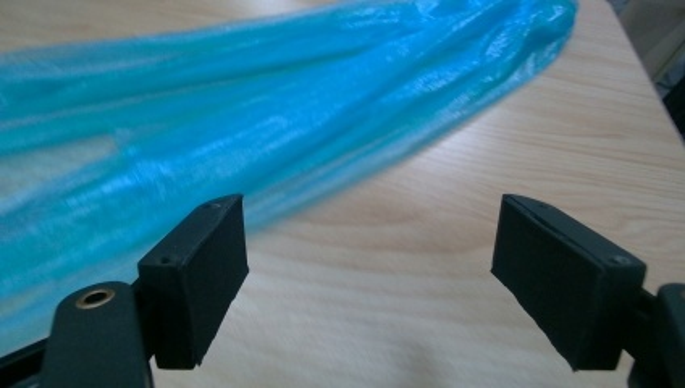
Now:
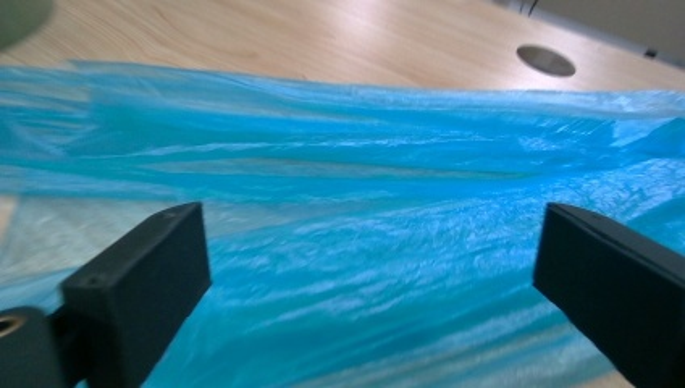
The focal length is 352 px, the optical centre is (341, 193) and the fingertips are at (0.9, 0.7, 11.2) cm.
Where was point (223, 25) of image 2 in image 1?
[58, 9]
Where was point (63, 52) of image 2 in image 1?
out of view
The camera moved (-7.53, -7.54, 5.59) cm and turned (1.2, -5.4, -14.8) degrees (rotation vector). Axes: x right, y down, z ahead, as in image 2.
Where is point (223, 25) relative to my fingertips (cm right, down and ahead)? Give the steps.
Match in image 1: (58, 9)
Lens distortion: small
Without the rotation = (58, 9) rotated by (-1.2, 5.4, 14.8) degrees = (161, -28)
Disparity in x = 161 − 223 = -62 px
Pixels from centre = 161 − 341 = -180 px
Depth = (focal length × move right − pixels from centre × move ahead) ÷ disparity = (352 × (-7.53) − (-180) × 5.59) ÷ (-62) = (-2650.56 − (-1006.2)) ÷ (-62) = -1644.36 ÷ (-62) = 26.5 cm
Right of the camera ≈ -8.9 cm
Down from the camera ≈ -12.8 cm
Offset = (right, down, depth) − fingertips = (-8.9, -12.8, 26.5) − (0.9, 0.7, 11.2) = (-9.8, -13.5, 15.3) cm
Between the fingers? no
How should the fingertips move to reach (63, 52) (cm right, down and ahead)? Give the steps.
Match in image 1: out of view, so can't triangulate
Estimated depth ≈ 21.4 cm
Right of the camera ≈ -17.1 cm
Down from the camera ≈ -8.7 cm
Offset = (right, down, depth) − fingertips = (-17.1, -8.7, 21.4) − (0.9, 0.7, 11.2) = (-18.0, -9.4, 10.2) cm
Between the fingers? no
